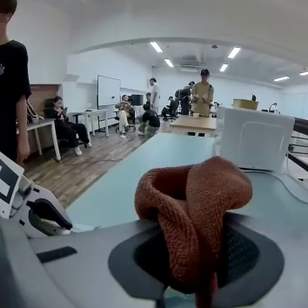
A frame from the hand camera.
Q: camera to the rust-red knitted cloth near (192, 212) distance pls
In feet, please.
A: 0.3
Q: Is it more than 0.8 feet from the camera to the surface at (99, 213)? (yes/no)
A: yes
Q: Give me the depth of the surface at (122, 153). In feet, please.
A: 9.4
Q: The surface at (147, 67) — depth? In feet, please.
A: 20.3
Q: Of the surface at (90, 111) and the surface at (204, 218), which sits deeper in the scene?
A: surface at (90, 111)
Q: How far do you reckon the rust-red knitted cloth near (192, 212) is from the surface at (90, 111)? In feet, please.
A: 12.7
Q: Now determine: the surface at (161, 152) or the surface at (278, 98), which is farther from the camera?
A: surface at (278, 98)
